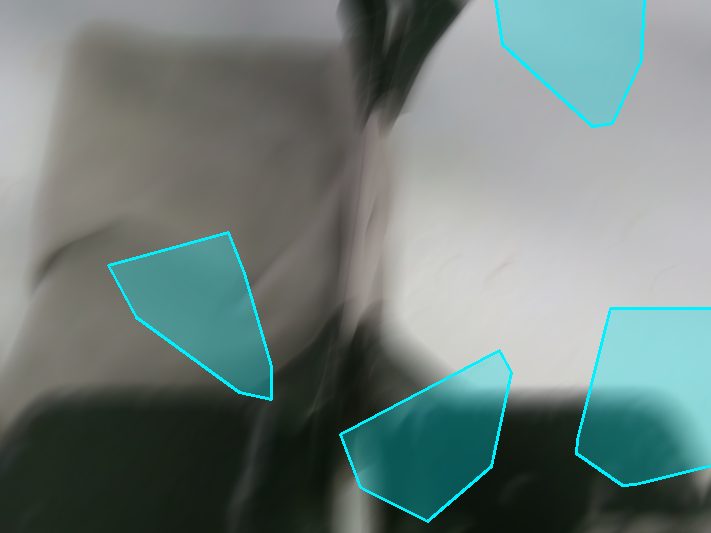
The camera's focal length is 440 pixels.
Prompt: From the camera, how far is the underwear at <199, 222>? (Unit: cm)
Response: About 15.7 cm from the camera.

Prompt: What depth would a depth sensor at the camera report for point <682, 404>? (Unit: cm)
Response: The camera is 17.1 cm from point <682, 404>.

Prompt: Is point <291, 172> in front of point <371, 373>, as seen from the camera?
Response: Nope

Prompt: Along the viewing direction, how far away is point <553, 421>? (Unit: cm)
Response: Estimated at 3.3 cm.

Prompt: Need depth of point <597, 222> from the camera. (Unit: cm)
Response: The camera is 17.8 cm from point <597, 222>.

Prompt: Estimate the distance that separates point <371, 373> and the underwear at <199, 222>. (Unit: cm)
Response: Just about 9.7 cm.

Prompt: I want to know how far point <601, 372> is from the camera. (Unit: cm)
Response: 16.8 cm from the camera.

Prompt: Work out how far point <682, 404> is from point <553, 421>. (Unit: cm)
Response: Roughly 18.3 cm in a straight line.

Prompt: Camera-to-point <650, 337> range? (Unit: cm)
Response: 17.3 cm or so.

